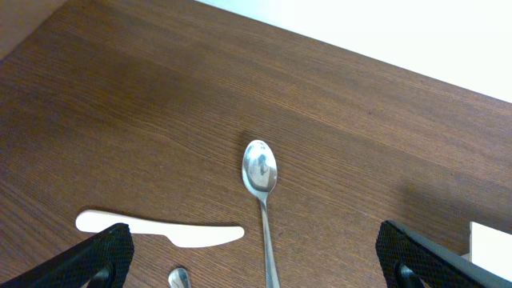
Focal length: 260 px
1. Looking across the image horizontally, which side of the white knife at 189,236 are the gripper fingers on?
right
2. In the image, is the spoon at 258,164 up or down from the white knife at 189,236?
up
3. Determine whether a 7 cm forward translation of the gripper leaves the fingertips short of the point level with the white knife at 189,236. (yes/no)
yes
